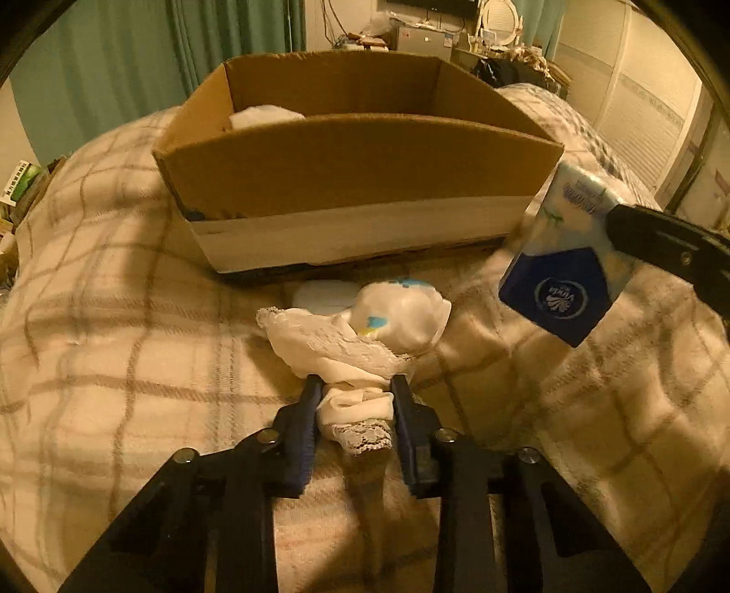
Estimate how far the spot at pixel [336, 235] lies from the spot at pixel [169, 131] in the physical scene.
a. 20.2 cm b. 10.3 cm
-> b.
Estimate how far from the lens the spot at pixel [205, 180] is.
a. 5.7 cm b. 15.7 cm c. 9.5 cm
-> c.
Please compare the spot at pixel [169, 131] and the spot at pixel [336, 235] and say which is nearer to the camera.
a. the spot at pixel [169, 131] b. the spot at pixel [336, 235]
-> a.
Verify: the spot at pixel [508, 400] has smaller depth from the camera than the spot at pixel [246, 417].
a. No b. Yes
-> a.
